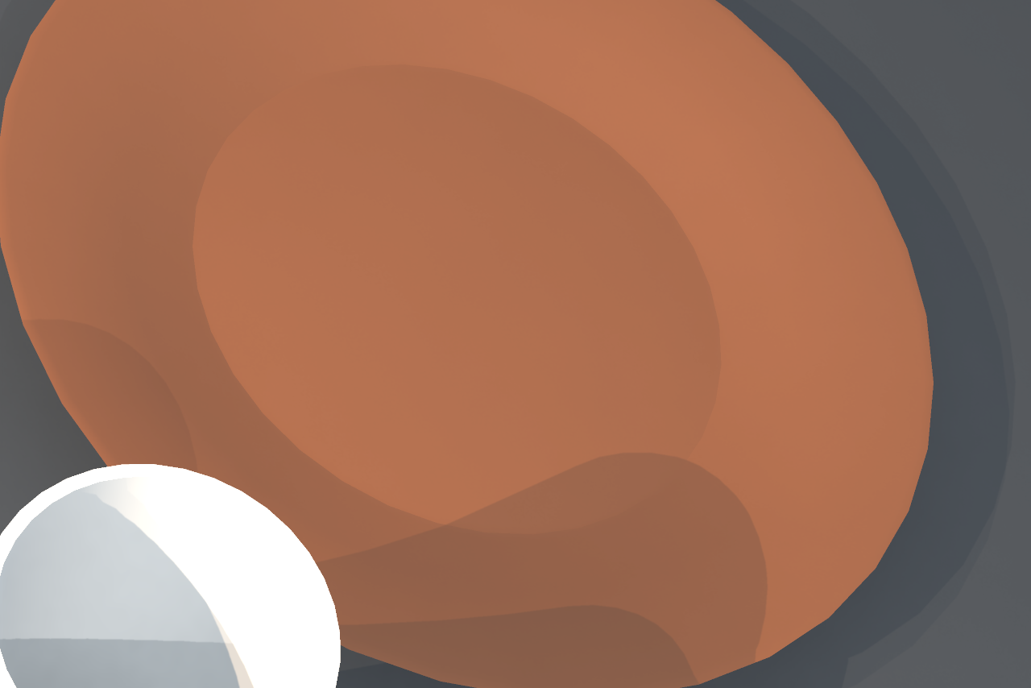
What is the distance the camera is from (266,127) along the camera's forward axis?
28.62 inches

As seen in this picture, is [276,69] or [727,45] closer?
[276,69]

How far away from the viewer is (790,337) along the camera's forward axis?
0.747 meters

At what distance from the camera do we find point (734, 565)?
0.691 meters

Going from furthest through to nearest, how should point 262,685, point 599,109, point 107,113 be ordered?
point 599,109 → point 107,113 → point 262,685

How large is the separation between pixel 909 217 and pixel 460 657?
24.2 cm

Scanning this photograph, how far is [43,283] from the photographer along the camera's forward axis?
0.652 m

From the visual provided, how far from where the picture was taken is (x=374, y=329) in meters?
0.703

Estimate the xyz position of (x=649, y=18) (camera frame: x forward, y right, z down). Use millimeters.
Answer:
(785, 40, -96)

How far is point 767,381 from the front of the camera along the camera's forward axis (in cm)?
73.7

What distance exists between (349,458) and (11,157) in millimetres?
114

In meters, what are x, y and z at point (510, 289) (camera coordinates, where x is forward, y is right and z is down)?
(0.727, -0.001, -0.015)

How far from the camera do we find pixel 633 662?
0.654 metres

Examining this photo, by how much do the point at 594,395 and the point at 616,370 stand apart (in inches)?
0.47

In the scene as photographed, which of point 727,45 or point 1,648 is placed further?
point 727,45

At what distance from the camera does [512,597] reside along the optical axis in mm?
664

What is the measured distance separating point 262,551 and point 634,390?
7.86 inches

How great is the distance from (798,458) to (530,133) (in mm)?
124

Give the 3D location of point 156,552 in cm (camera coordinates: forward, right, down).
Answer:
(55.6, -7.5, 4.4)

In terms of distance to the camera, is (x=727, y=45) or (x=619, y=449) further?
(x=727, y=45)

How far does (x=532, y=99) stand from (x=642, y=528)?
0.142 meters

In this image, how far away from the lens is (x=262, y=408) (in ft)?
2.218

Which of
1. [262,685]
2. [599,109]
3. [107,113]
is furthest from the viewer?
[599,109]
